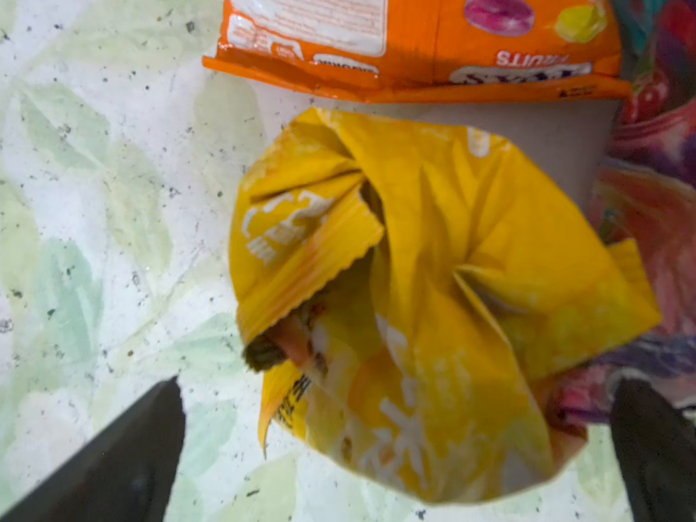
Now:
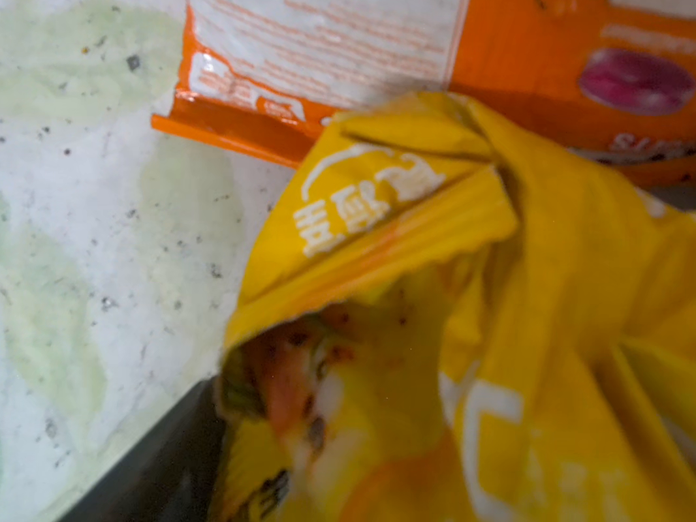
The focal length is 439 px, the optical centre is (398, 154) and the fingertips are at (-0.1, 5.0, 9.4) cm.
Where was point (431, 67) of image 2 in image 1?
[374, 9]
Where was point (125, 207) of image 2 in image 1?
[185, 125]
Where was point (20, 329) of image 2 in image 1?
[116, 209]
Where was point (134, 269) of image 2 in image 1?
[190, 168]
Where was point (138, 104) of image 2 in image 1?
[193, 54]
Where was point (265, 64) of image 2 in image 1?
[275, 17]
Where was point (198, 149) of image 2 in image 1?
[232, 83]
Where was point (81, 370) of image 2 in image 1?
[156, 238]
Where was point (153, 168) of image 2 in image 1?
[202, 98]
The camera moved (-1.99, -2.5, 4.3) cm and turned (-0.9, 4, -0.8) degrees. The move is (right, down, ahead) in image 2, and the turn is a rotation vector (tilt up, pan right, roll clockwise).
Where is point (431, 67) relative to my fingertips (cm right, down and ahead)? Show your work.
Match in image 1: (374, 9)
Lens distortion: small
Corrected for the turn = (374, 9) rotated by (0.9, -4, 0.8) degrees = (345, 0)
Shift in x = 345 − 431 = -86 px
Pixels from centre = 345 − 398 = -53 px
Depth = (focal length × move right − pixels from centre × move ahead) / shift = (439 × (-1.99) − (-53) × 4.3) / (-86) = (-873.61 − (-227.9)) / (-86) = -645.71 / (-86) = 7.5 cm
Right of the camera = (x − centre x) × depth / focal length = (431 − 398) × 7.5 / 439 = 0.6 cm
Down from the camera = (y − centre y) × depth / focal length = (67 − 154) × 7.5 / 439 = -1.5 cm
From the fingertips = (right, down, depth) − fingertips = (0.6, -1.5, 7.5) − (-0.1, 5.0, 9.4) = (0.7, -6.5, -1.9) cm
If I closed now, would that point be between the fingertips? no
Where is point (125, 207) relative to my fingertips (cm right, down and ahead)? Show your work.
Match in image 1: (185, 125)
Lens distortion: small
Corrected for the turn = (185, 125) rotated by (0.9, -4, 0.8) degrees = (146, 114)
Shift in y = 114 − 207 = -93 px
Pixels from centre = 114 − 154 = -40 px
Depth = (focal length × move down − pixels from centre × move ahead) / shift = (439 × (-2.5) − (-40) × 4.3) / (-93) = (-1097.5 − (-172)) / (-93) = -925.5 / (-93) = 10.0 cm
Right of the camera = (x − centre x) × depth / focal length = (125 − 398) × 10.0 / 439 = -6.2 cm
Down from the camera = (y − centre y) × depth / focal length = (207 − 154) × 10.0 / 439 = 1.2 cm
From the fingertips = (right, down, depth) − fingertips = (-6.2, 1.2, 10.0) − (-0.1, 5.0, 9.4) = (-6.1, -3.8, 0.6) cm
If I closed now, would that point be between the fingertips? no
